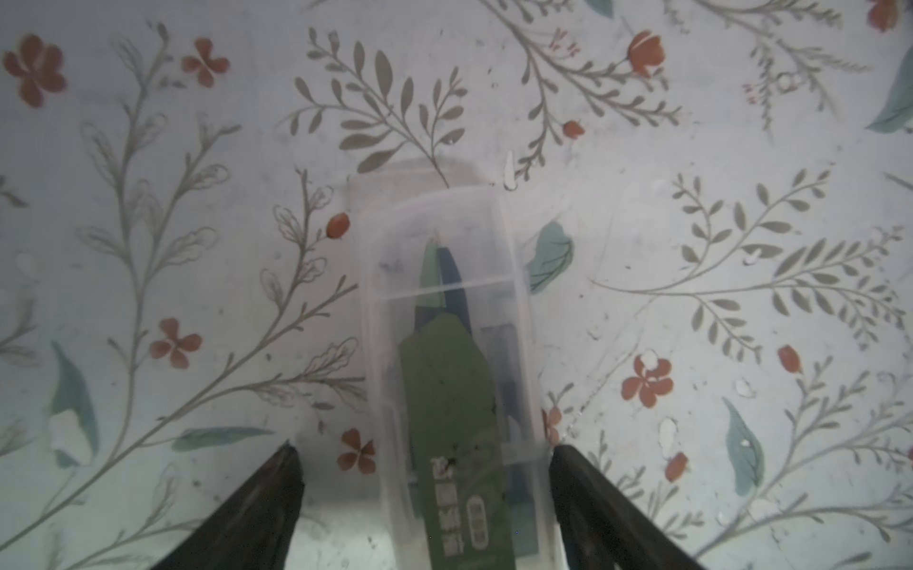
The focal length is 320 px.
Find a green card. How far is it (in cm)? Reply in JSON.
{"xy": [451, 406], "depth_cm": 8.1}
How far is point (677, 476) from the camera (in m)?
0.10
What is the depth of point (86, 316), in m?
0.09
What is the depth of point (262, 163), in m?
0.09
